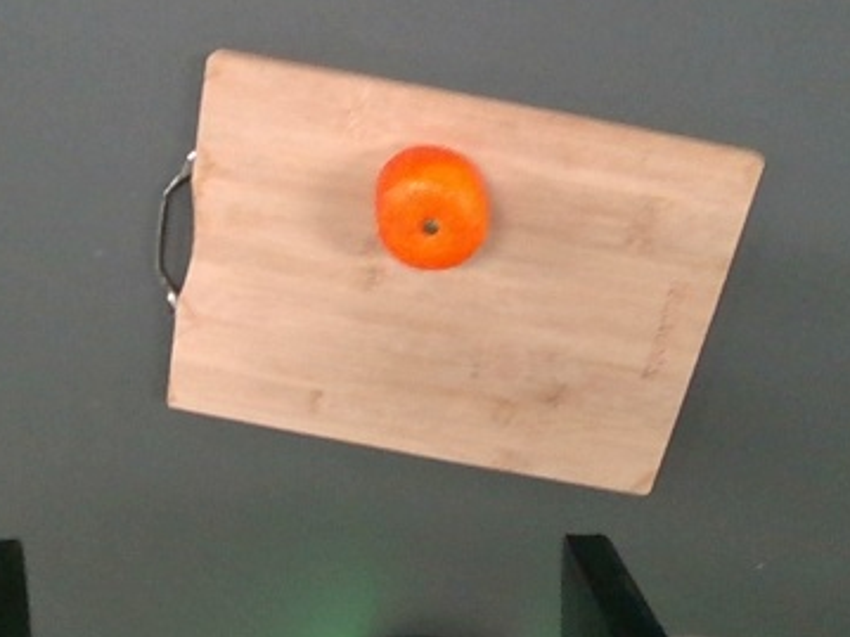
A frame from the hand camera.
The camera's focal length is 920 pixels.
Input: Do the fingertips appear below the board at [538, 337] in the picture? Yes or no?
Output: Yes.
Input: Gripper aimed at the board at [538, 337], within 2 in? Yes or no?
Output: No
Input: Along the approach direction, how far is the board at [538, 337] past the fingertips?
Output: About 415 mm along the axis.
